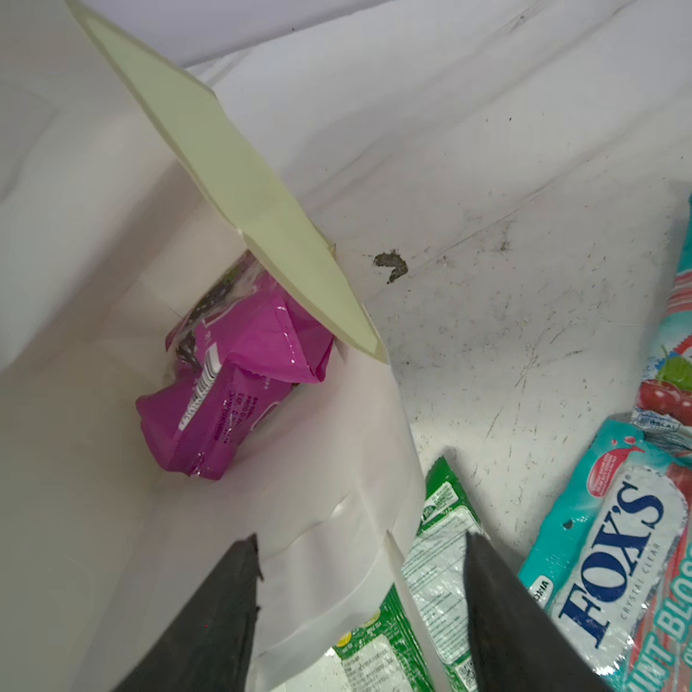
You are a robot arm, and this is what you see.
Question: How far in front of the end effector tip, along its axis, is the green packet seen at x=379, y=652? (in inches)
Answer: 2.5

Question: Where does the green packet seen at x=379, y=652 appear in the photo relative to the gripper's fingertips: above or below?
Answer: Below.

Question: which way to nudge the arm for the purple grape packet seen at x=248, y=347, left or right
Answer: left

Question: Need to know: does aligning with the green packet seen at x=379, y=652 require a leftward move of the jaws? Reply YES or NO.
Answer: NO.

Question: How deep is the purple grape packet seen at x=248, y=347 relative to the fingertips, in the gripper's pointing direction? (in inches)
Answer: 4.7

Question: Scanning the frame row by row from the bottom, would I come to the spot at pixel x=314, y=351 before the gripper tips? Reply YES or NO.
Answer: NO.

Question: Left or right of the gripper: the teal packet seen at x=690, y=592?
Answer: right

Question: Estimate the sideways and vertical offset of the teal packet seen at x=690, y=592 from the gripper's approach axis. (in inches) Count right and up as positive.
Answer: (6.2, -3.7)

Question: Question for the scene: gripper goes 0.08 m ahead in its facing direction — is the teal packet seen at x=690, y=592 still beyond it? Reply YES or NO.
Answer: NO.

